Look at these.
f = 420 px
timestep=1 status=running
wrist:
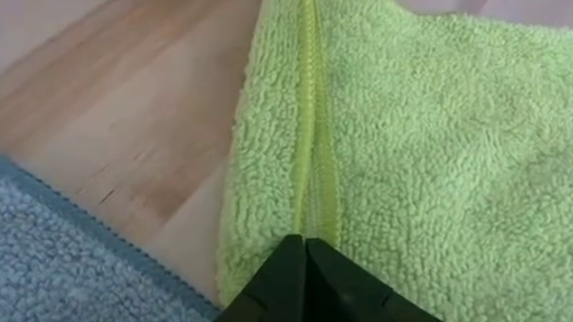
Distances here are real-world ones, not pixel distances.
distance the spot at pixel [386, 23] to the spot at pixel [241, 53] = 6 centimeters.
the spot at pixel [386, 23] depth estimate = 17 centimeters.
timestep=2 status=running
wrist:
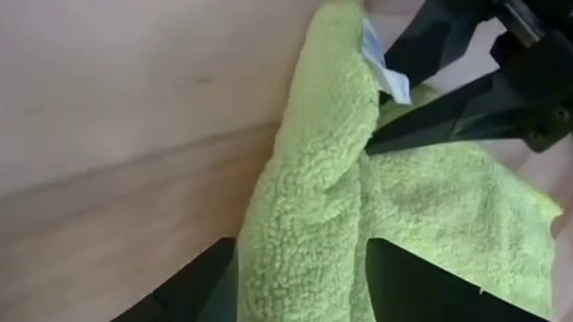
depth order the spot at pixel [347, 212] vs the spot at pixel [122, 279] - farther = The spot at pixel [347, 212].
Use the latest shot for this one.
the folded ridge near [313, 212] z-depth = 14 centimeters.
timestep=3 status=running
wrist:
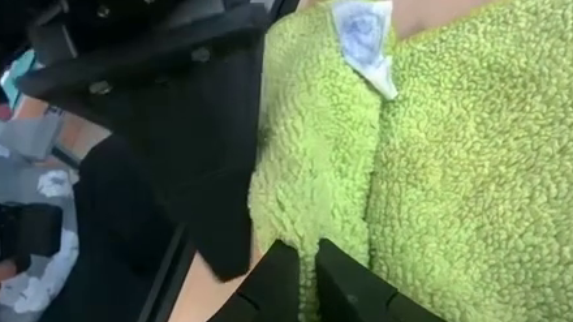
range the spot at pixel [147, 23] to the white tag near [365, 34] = 7 centimeters.
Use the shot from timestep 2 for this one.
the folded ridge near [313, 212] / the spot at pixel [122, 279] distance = 6 centimeters.
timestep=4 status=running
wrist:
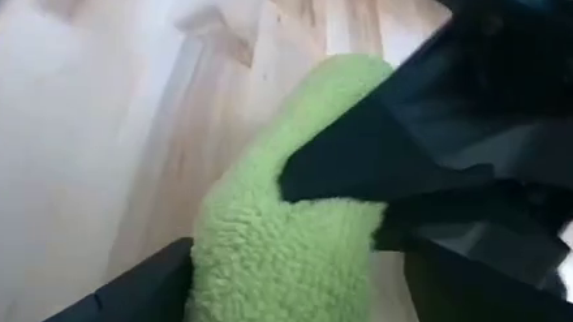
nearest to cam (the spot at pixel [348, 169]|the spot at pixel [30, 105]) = The spot at pixel [348, 169].
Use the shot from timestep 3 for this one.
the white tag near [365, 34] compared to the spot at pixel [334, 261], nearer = The spot at pixel [334, 261].
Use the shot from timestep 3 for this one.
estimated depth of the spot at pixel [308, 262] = 9 centimeters.
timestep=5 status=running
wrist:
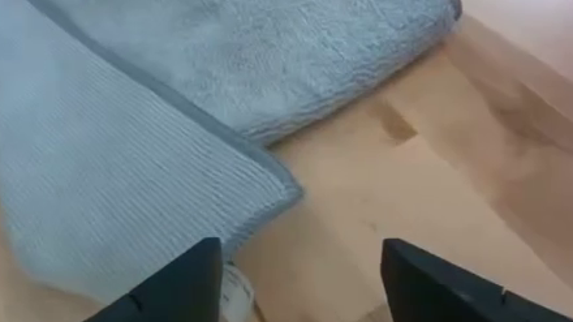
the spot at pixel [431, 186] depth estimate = 15 centimeters.
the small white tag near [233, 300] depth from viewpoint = 14 centimeters.
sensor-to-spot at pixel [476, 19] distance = 18 centimeters.
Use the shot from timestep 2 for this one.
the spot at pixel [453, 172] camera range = 22 centimeters.
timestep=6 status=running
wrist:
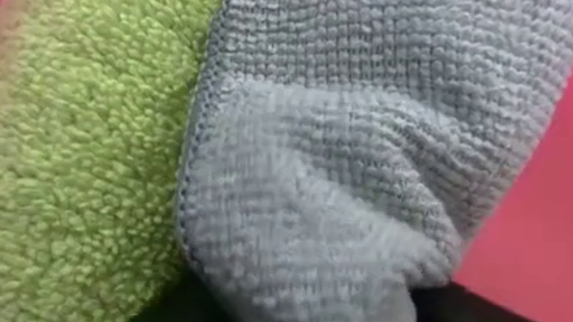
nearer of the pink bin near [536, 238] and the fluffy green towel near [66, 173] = The fluffy green towel.
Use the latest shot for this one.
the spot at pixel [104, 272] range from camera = 8 centimeters.
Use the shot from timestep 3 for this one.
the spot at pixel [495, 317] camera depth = 10 centimeters.
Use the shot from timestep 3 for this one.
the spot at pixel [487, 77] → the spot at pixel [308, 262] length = 8 centimeters.
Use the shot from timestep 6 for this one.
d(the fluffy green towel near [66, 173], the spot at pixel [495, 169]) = 8 centimeters.
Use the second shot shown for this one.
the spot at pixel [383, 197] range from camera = 19 centimeters.
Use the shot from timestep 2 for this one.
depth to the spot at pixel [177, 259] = 12 centimeters.
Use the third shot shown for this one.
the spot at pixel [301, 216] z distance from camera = 11 centimeters.
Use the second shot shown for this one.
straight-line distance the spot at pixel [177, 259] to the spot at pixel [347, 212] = 6 centimeters.
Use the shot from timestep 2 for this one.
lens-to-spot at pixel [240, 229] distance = 13 centimeters.
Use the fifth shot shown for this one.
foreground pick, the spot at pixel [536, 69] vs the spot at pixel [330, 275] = The spot at pixel [330, 275].
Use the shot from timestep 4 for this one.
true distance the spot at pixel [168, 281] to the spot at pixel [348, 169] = 5 centimeters.
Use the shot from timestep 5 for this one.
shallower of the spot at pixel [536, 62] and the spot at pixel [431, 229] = The spot at pixel [431, 229].
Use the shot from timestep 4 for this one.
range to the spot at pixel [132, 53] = 16 centimeters.
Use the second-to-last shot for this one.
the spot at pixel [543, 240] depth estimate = 14 centimeters.
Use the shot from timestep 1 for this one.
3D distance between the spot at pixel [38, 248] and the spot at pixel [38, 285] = 1 centimeter.
